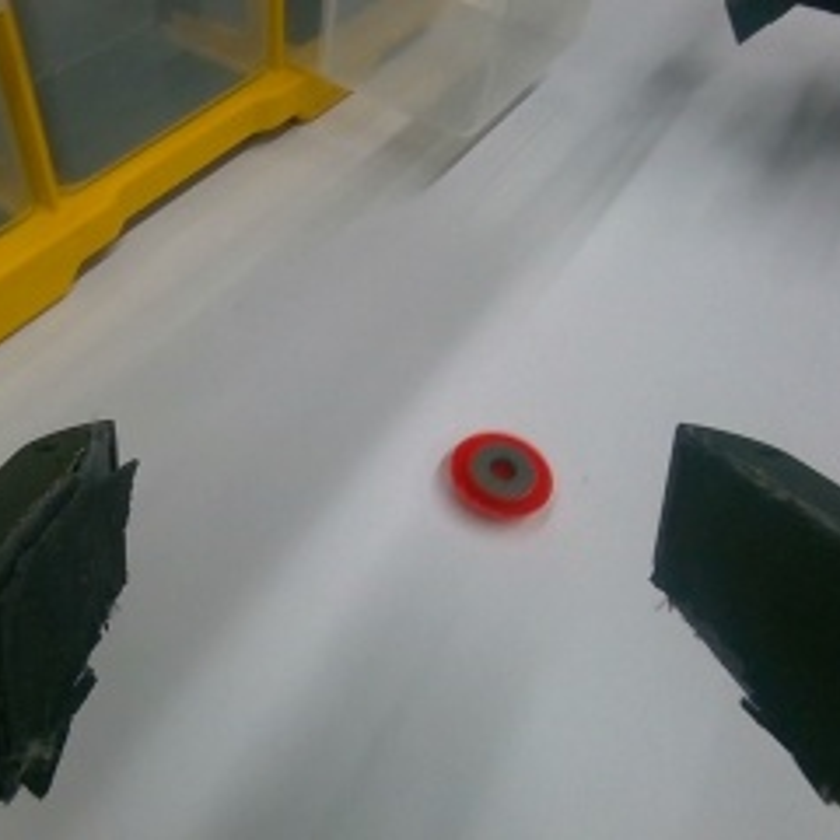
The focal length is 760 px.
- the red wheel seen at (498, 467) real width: 1.1 inches
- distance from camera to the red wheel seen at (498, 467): 8.5 inches
